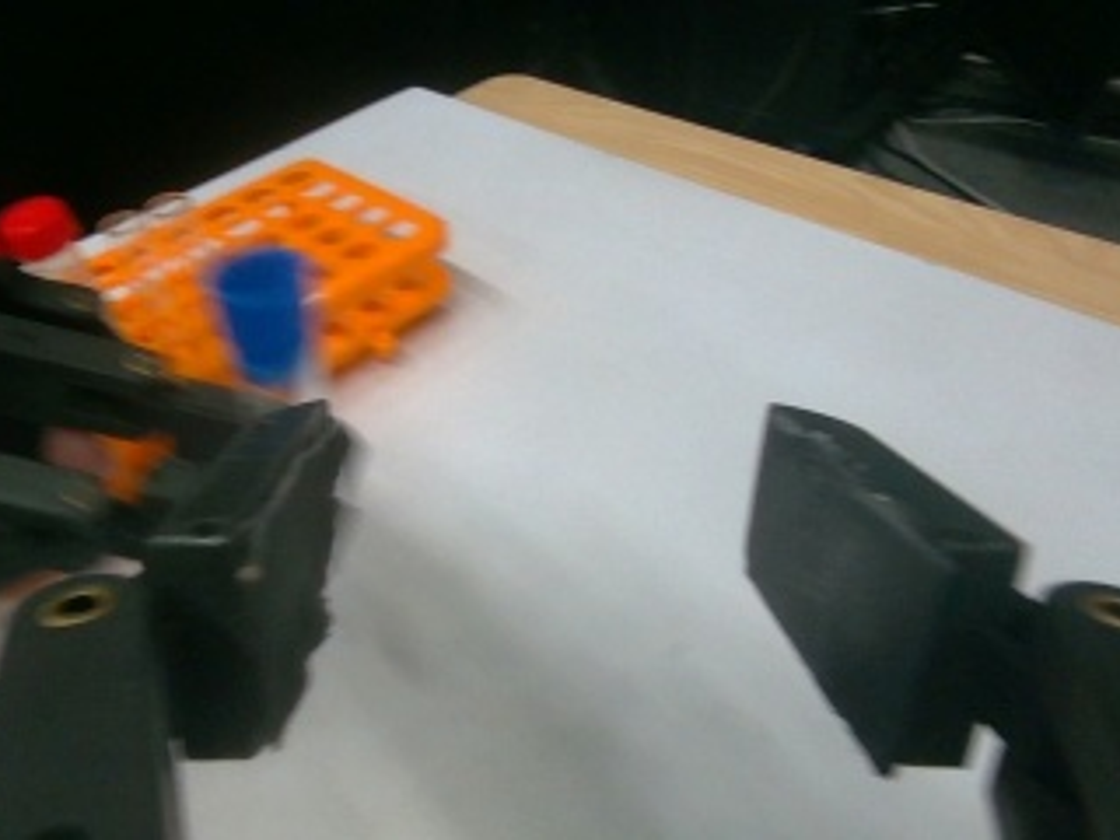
If I pad the canvas so the blue cap seen at (260, 278) ends up centred, which side needs the extra padding, right or left?
Left.
Suppose the blue cap seen at (260, 278) and the red cap seen at (40, 225) were aligned directly in front of the lens, one behind the other. Which would be hidden, the red cap seen at (40, 225) or the blue cap seen at (260, 278)?
The red cap.
In the image, which direction should the red cap seen at (40, 225) be nudged to increase its distance from the blue cap seen at (260, 278), left or right?
Left.
Where should a text box go to avoid covering the red cap seen at (40, 225), right or left?
Right.
Which statement about distance from the camera is true: the red cap seen at (40, 225) is nearer or the blue cap seen at (260, 278) is nearer?
The blue cap is nearer.
